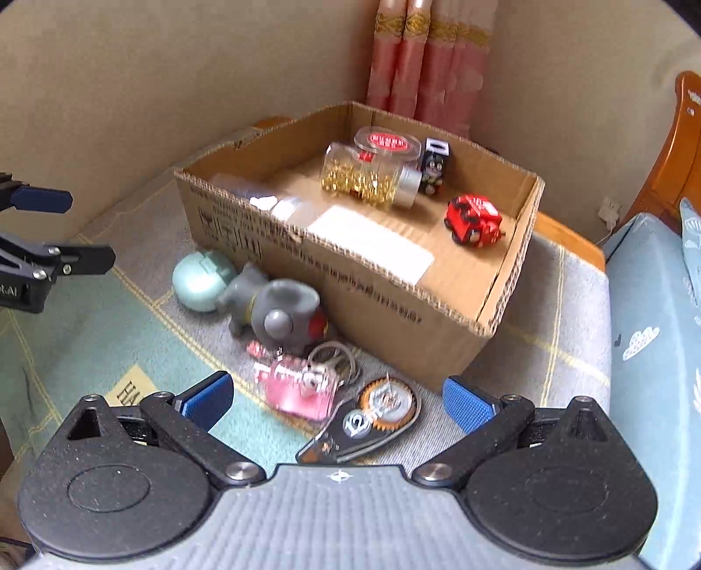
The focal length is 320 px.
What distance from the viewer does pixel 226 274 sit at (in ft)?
0.783

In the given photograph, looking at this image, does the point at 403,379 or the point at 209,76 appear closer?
the point at 403,379

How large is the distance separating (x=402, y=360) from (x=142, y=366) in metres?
0.186

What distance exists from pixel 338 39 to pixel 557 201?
1095mm

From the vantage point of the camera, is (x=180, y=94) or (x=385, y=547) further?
(x=180, y=94)

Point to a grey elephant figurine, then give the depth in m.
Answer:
[276, 306], 0.190 m

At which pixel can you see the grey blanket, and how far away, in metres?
(557, 315), 0.260 metres

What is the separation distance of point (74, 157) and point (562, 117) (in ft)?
4.555

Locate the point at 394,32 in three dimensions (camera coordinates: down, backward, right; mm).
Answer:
(-538, -482, 112)

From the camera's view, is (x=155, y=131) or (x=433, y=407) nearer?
(x=433, y=407)

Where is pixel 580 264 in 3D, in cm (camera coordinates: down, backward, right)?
(-4.4, -31.1, 28.9)

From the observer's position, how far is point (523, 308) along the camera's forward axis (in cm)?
26.2

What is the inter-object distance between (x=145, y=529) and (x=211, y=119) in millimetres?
491

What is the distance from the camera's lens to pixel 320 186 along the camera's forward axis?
314mm

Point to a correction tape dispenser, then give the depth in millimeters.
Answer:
(373, 417), 188 millimeters

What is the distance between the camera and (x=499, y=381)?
21.8 centimetres

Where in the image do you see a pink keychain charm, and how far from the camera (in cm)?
(298,388), 18.3 cm

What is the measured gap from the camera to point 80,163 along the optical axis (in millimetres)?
257

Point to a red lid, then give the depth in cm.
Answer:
(388, 142), 32.2 cm

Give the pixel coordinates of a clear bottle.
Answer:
(263, 197)

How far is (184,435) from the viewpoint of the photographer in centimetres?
6.5

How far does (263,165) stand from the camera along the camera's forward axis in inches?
11.78

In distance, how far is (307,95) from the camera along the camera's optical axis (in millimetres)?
537
